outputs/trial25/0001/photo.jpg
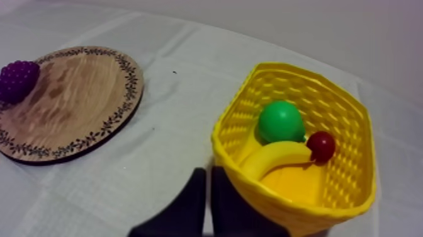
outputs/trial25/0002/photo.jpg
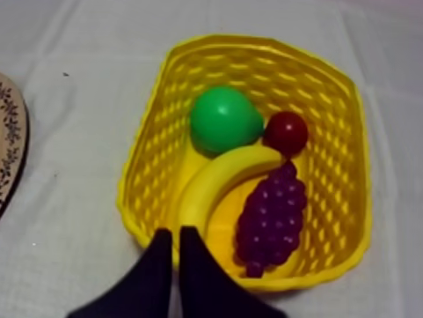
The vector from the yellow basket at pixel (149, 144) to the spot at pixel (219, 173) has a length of 77 mm.
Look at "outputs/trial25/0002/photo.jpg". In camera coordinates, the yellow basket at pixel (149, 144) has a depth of 267 mm.
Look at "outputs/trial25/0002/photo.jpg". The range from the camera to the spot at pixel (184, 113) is 335 mm.
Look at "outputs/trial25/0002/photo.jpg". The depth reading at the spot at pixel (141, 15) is 477 mm.
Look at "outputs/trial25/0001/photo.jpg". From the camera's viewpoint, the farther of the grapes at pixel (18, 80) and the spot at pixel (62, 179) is the grapes at pixel (18, 80).
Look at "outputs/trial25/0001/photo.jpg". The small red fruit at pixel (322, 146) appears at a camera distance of 333 mm.
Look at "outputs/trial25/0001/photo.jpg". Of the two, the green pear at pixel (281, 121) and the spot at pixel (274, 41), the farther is the spot at pixel (274, 41).
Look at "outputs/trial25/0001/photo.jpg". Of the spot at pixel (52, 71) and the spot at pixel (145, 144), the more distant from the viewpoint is the spot at pixel (52, 71).
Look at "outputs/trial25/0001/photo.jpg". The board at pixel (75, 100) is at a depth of 363 mm.
